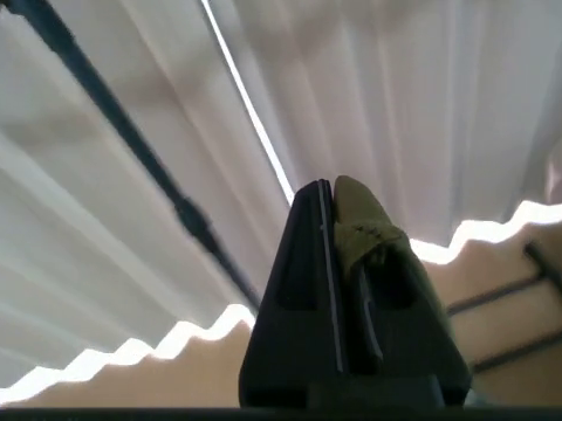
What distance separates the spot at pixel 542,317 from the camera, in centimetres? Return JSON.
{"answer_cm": 99.5}
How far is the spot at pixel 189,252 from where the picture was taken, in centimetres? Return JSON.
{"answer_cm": 98.4}
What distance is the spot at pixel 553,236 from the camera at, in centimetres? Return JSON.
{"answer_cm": 109.6}
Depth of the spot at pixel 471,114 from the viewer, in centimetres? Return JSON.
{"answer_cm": 81.8}
